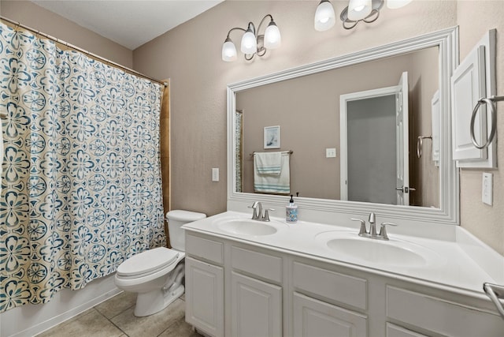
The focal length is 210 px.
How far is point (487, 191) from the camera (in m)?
0.834
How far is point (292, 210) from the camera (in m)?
1.493
